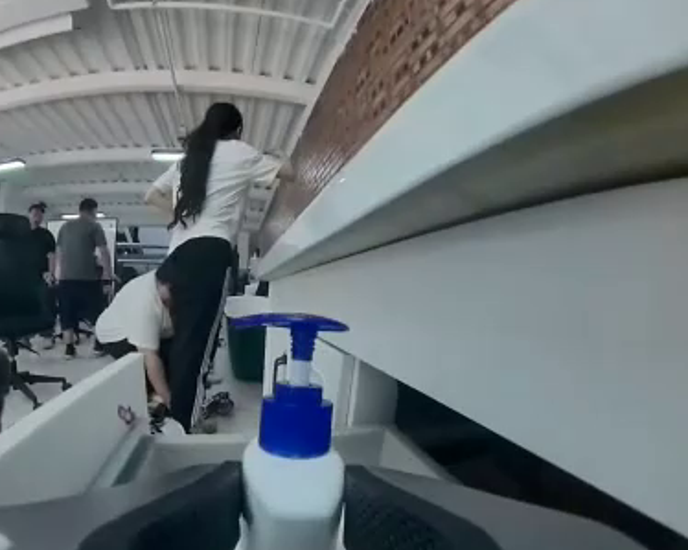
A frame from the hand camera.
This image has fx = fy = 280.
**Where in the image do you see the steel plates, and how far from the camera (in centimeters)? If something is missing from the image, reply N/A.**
N/A

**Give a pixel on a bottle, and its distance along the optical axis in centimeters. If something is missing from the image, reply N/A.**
column 289, row 512, 7 cm

